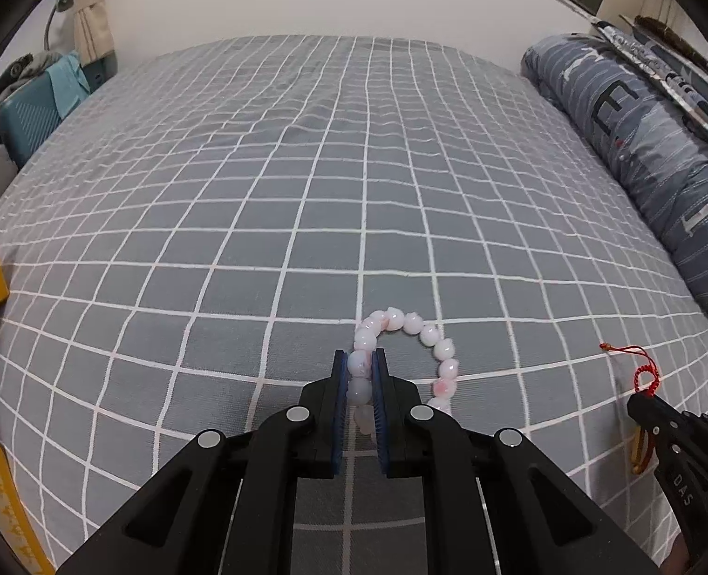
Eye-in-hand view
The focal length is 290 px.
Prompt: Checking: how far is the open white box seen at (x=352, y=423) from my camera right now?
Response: I can't see the open white box here.

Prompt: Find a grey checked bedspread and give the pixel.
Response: (x=314, y=196)

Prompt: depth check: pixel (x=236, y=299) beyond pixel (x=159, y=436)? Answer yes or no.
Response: yes

